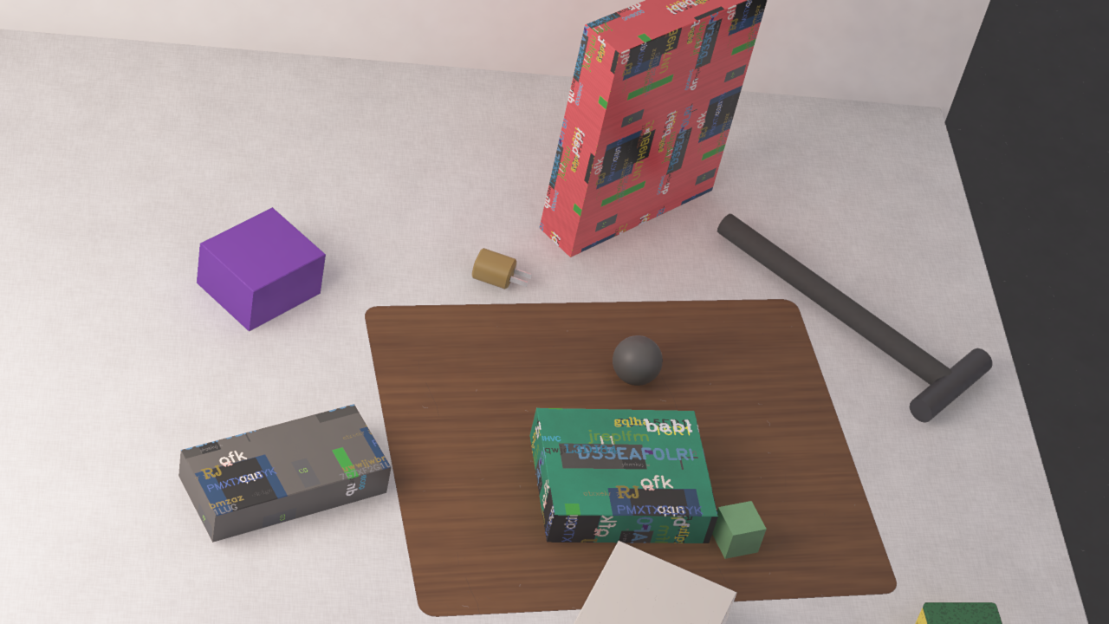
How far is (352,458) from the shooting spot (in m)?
2.149

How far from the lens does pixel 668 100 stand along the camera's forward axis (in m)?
2.368

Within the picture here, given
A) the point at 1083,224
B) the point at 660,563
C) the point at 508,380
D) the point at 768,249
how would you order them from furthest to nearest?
the point at 1083,224 > the point at 768,249 > the point at 508,380 > the point at 660,563

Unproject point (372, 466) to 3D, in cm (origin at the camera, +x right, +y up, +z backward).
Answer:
(-16.5, -14.0, -214.6)

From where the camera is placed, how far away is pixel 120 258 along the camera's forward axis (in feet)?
7.647

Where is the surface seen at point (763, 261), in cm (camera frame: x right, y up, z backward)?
(21.8, 5.3, -246.6)

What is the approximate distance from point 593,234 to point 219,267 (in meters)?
0.398

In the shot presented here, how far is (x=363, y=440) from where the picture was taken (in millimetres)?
2166

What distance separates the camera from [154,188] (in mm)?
2409

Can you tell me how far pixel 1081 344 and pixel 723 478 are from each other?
146.3 cm

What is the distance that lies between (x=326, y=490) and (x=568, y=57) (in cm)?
70.4

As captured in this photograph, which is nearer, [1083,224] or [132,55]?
[132,55]

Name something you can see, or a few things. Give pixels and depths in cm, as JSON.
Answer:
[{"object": "hammer", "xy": [865, 323], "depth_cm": 241.3}]

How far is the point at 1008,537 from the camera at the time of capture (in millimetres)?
2268

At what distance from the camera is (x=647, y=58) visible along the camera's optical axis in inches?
90.17

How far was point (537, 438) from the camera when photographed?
2.219 metres

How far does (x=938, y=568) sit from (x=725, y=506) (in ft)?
0.706

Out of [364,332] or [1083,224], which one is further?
[1083,224]
